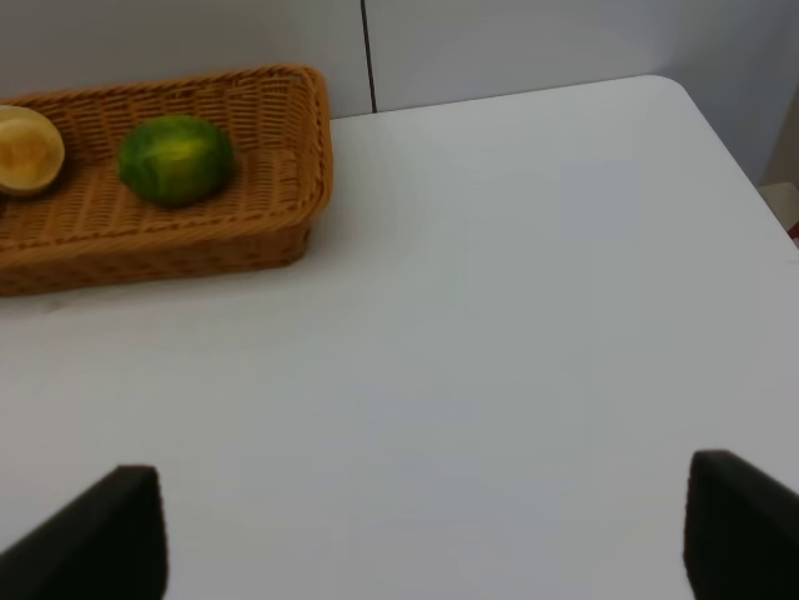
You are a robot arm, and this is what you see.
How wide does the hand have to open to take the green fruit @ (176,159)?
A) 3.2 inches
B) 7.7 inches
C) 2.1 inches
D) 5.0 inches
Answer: A) 3.2 inches
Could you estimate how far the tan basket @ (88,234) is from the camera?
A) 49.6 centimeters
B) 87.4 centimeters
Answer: A) 49.6 centimeters
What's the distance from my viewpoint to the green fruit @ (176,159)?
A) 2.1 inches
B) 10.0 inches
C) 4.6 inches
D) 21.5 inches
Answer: D) 21.5 inches
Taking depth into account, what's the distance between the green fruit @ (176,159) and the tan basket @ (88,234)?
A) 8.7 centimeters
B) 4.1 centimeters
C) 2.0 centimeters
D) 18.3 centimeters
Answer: A) 8.7 centimeters
